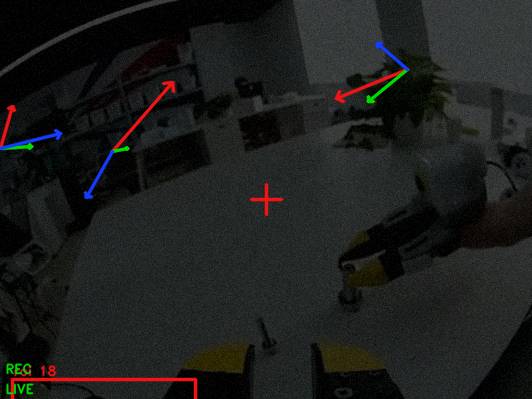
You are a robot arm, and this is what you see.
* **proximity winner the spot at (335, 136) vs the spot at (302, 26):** the spot at (335, 136)
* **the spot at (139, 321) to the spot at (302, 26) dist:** 4.430 meters
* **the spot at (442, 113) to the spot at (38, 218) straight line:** 3.510 meters
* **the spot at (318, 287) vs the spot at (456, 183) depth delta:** 0.174 meters
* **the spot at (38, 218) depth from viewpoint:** 2.315 meters
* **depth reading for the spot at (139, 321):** 0.403 meters
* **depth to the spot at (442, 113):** 0.867 meters
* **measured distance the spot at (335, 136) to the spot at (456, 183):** 1.029 meters
